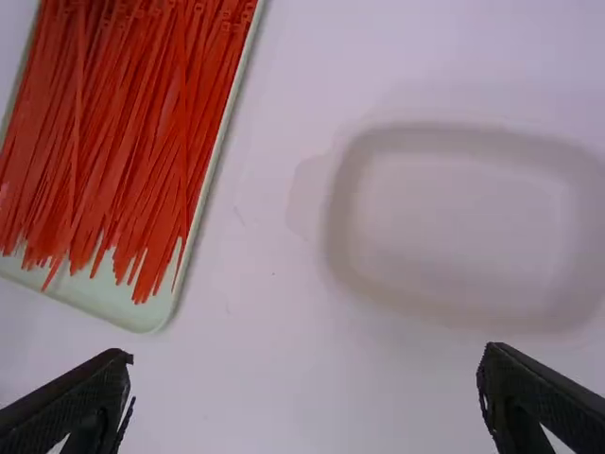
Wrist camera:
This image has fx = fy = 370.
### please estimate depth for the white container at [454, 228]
About 28 cm from the camera.

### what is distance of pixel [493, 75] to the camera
About 28 cm.

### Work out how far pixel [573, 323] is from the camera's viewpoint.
That's 25 cm.

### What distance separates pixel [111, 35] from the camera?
Somewhere near 37 cm.

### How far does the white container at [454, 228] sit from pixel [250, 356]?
About 19 cm.

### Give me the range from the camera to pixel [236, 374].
Close to 31 cm.

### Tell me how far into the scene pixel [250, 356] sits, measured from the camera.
31 cm or so.

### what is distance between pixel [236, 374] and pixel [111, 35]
The distance is about 35 cm.

